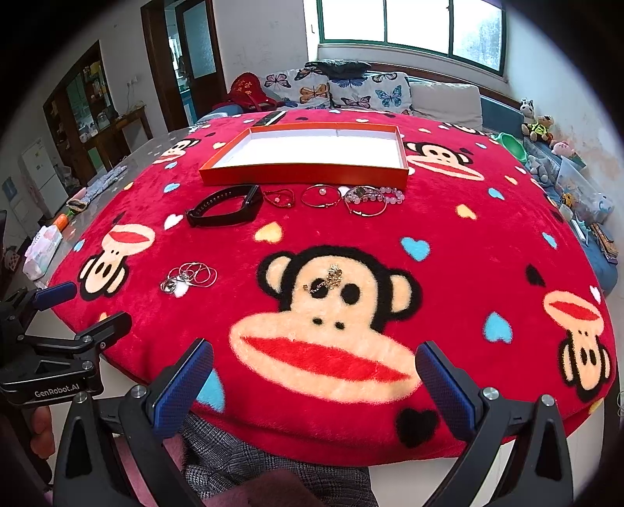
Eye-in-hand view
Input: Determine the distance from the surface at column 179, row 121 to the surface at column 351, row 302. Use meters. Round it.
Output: roughly 2.96 meters
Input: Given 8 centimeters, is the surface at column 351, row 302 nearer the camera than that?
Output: no
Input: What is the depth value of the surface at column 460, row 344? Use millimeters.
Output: roughly 152 millimeters
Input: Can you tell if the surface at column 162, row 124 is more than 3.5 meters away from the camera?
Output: no
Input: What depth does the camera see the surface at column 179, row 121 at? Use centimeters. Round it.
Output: roughly 203 centimeters
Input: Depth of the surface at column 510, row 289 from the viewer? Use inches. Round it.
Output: roughly 7 inches
